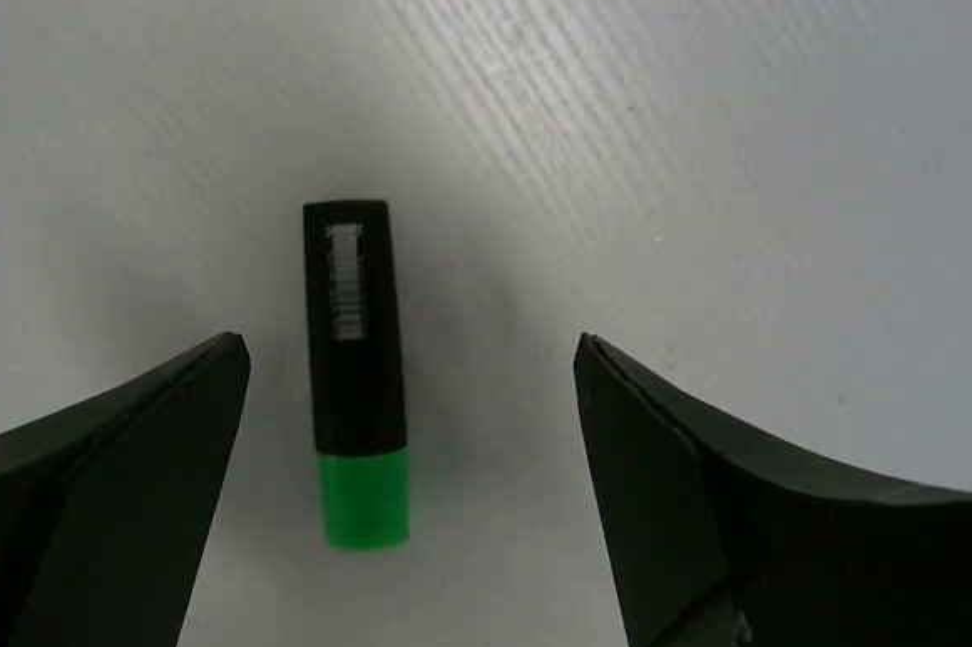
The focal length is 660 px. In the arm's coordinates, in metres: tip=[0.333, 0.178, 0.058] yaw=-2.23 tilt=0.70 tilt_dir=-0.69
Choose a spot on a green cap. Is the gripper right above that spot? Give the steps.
Green cap: pixel (363, 489)
Where the gripper would land: (411, 304)
Offset right in the image ≈ -0.014 m
Offset up in the image ≈ -0.051 m
Image right, in the arm's axes = (cos(yaw), sin(yaw)) = (cos(-2.23), sin(-2.23)) = (-0.612, -0.790)
Image up, in the arm's axes = (-sin(yaw), cos(yaw)) = (0.790, -0.612)
Move = offset right × image right + offset up × image up = -0.014 × (-0.612, -0.790) + (-0.051) × (0.790, -0.612) = (-0.032, 0.042) m
New position = tip + move = (0.333, 0.178) + (-0.032, 0.042) = (0.301, 0.220) m
Length of the move = √((-0.032)² + 0.042²) = 0.053 m
Lined up (within 0.02 m)? 0.053 ≥ 0.02, so no
